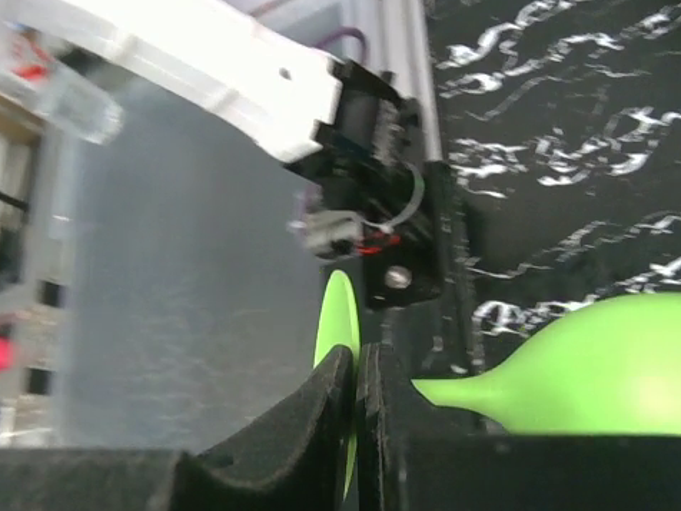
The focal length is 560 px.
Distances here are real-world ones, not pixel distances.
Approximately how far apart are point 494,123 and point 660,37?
142mm

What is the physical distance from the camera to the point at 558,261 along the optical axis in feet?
1.354

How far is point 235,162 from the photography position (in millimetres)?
646

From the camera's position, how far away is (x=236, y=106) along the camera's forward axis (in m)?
0.357

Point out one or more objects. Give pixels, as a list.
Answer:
- green wine glass (675, 387)

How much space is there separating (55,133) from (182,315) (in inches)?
17.22

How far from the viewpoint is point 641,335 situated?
18.1cm

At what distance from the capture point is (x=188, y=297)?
612 mm

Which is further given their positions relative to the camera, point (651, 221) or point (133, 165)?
point (133, 165)

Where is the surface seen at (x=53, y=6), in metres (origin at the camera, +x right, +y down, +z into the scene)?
(-0.141, -0.123, 0.298)

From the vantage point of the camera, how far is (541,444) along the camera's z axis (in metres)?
0.032

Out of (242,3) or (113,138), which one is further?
(113,138)

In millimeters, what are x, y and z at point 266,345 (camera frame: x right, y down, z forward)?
(-68, 85, 531)

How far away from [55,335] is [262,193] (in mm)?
332

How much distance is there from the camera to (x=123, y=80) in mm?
821

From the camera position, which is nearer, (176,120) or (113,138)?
(176,120)

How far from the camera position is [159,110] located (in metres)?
0.755

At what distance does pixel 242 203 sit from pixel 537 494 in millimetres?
602
